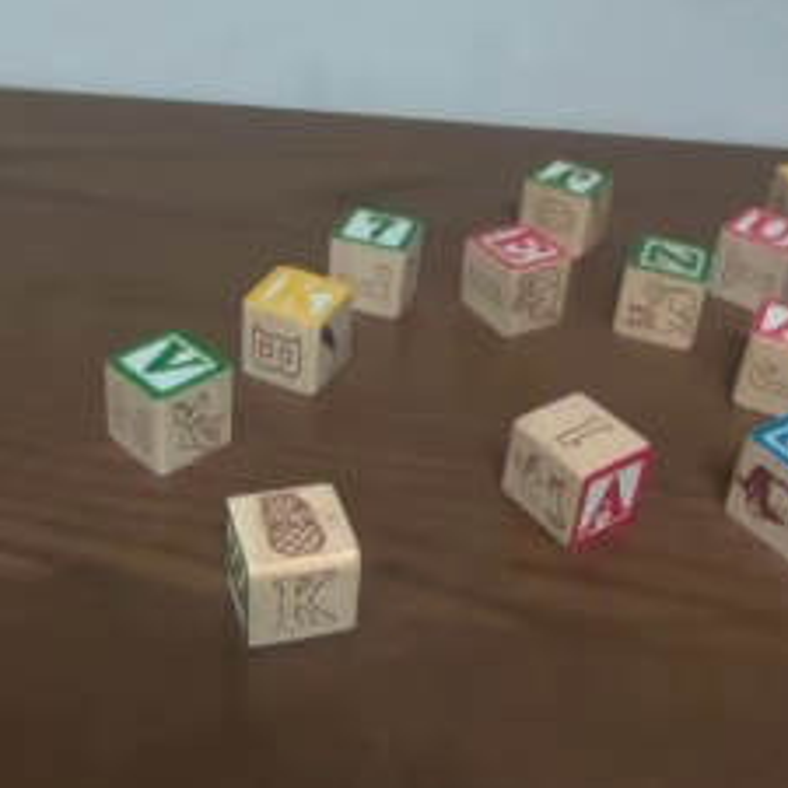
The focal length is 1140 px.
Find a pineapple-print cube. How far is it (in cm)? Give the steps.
Position in the image: (288, 548)
Edge pixels: (282, 493), (304, 635)
Apparent size = √((304 − 282)² + (635 − 493)²) = 144 px
Actual size ≈ 3.8 cm
Distance = focal length × actual size / apparent size = 1140 × 3.8 / 144 = 30.1 cm
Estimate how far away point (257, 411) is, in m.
0.392
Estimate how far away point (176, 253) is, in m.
0.482
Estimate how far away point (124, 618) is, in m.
0.311
